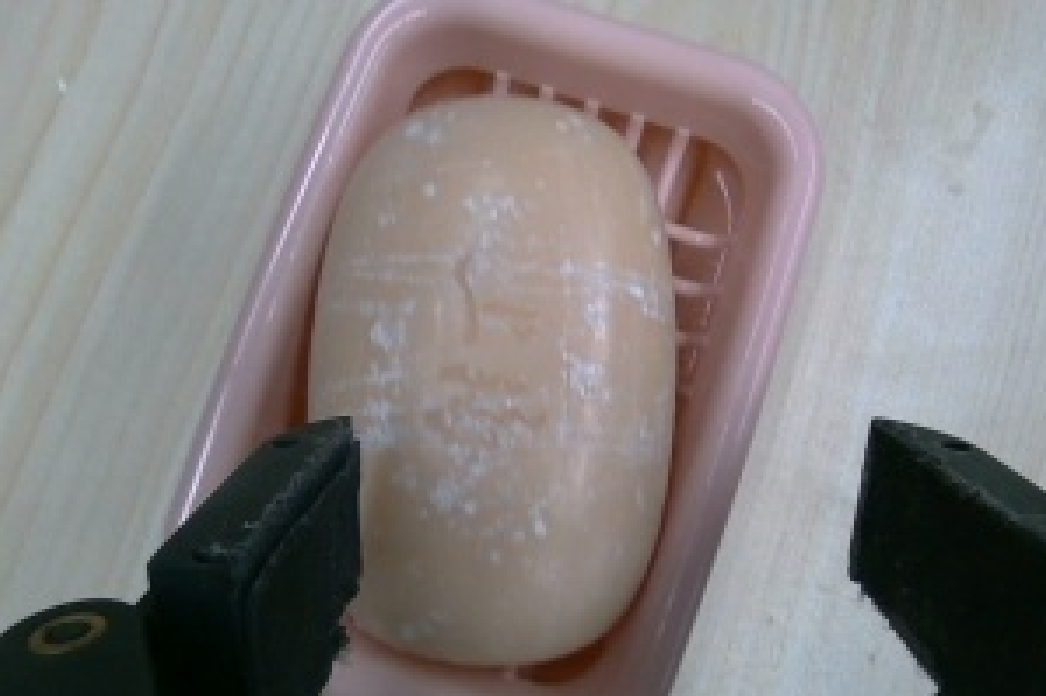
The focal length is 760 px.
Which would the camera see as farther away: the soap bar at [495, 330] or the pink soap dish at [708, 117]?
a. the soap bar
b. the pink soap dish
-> b.
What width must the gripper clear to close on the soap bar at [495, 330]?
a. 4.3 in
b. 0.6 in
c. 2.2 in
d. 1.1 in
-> c.
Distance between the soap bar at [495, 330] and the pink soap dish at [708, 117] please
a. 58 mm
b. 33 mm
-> a.
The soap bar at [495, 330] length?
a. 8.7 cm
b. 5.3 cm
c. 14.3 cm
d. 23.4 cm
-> a.
